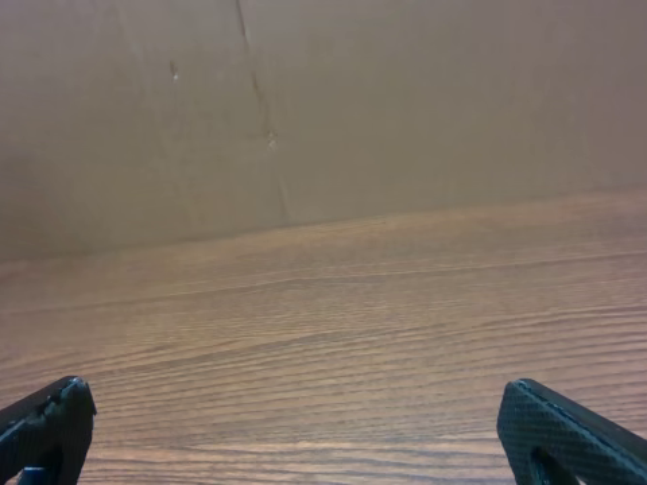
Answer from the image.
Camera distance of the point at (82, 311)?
Roughly 51.6 cm.
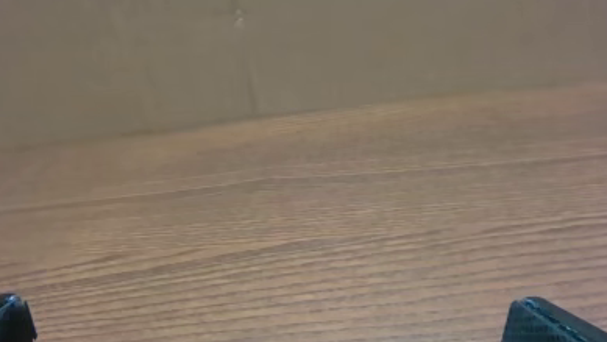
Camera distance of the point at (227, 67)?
Roughly 60.7 cm.
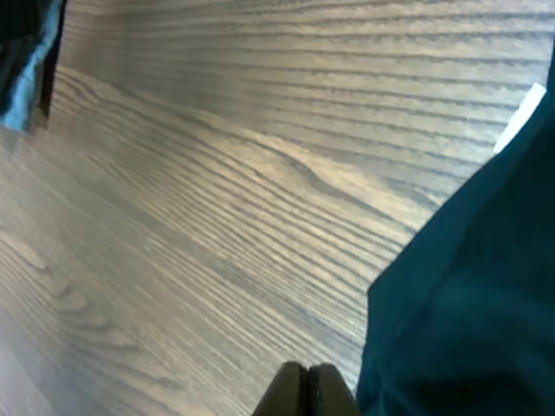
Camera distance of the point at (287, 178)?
Roughly 23.3 cm.
